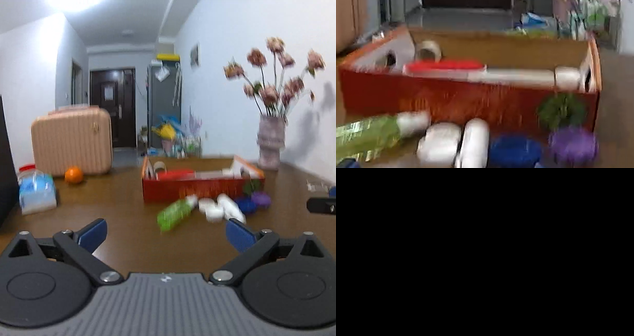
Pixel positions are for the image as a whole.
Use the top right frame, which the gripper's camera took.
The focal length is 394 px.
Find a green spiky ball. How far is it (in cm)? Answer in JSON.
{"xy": [561, 106], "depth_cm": 42.4}
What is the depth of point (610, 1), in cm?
207.2
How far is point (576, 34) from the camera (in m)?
2.25
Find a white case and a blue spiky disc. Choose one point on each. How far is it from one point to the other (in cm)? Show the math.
White case: at (440, 145), depth ≈ 41.8 cm
Blue spiky disc: at (516, 150), depth ≈ 38.1 cm
Difference in the image plane ≈ 7.5 cm
Depth difference = 41.8 − 38.1 = 3.7 cm
Straight-line distance = √(difference in the image plane² + depth difference²) = √(7.5² + 3.7²) = 8.4 cm
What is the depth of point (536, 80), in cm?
59.3
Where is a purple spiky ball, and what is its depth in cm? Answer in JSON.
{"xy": [574, 145], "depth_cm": 39.5}
